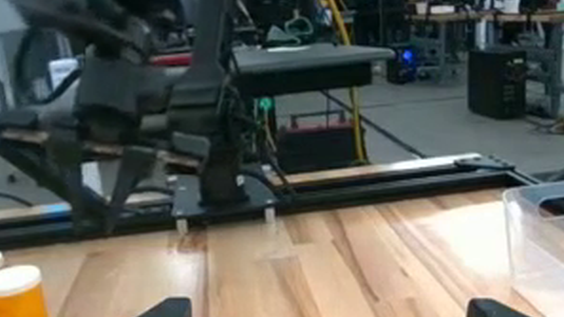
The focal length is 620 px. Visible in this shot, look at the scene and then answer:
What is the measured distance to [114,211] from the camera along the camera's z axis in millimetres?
548

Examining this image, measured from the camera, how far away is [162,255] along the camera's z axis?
0.672 metres

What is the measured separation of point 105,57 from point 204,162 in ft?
0.410

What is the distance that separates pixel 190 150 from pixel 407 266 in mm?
236

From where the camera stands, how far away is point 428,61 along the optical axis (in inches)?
203.32

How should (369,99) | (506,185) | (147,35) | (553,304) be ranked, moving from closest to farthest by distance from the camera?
(553,304), (147,35), (506,185), (369,99)

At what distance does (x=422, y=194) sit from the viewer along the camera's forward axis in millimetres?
803

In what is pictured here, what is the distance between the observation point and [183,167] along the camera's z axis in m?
0.585

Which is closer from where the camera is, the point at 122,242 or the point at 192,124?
the point at 192,124

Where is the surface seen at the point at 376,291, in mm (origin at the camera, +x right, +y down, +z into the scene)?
(86, 121, 546)

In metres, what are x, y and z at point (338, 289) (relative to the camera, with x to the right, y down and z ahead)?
(0.052, 0.120, 0.552)

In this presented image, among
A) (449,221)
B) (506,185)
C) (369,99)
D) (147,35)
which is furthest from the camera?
(369,99)

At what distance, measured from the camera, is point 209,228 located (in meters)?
0.742

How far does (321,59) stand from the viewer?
51.95 inches

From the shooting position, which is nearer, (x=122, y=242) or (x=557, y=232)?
(x=557, y=232)

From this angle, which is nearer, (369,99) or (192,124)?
(192,124)

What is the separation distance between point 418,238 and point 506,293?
148mm

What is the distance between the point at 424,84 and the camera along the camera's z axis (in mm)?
5336

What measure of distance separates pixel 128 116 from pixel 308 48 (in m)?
1.066

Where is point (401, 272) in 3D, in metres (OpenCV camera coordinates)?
(0.114, 0.109, 0.578)

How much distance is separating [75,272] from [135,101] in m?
0.228

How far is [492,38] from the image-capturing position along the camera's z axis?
15.504 feet

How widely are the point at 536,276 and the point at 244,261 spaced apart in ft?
0.941
